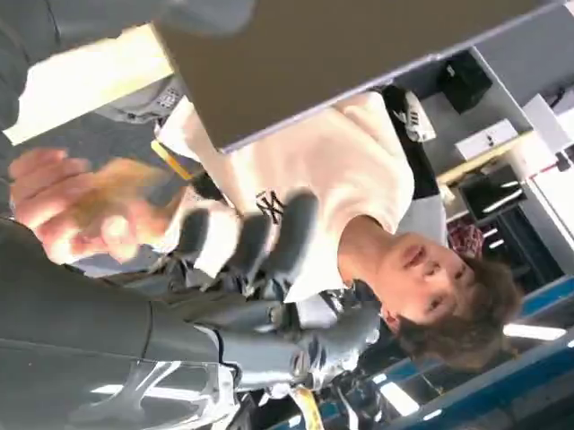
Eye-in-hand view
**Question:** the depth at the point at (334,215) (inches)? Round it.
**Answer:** about 28 in

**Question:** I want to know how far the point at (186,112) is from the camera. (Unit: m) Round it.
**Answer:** about 0.75 m

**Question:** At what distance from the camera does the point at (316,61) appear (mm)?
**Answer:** about 225 mm

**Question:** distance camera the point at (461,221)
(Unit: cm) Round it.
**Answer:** about 291 cm

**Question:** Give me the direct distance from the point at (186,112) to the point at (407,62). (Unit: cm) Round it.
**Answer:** about 60 cm

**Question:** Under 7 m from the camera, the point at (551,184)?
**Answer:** yes

